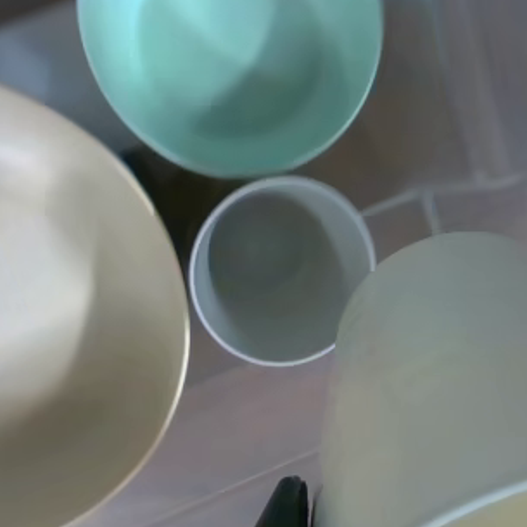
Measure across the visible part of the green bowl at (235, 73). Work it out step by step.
True size ≈ 11.1 cm
Edge pixels: (101, 86), (370, 86)
Size in pixels = 370 - 101 = 269 px
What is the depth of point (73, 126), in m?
0.221
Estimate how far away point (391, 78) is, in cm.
30.8
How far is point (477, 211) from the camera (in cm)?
33.8
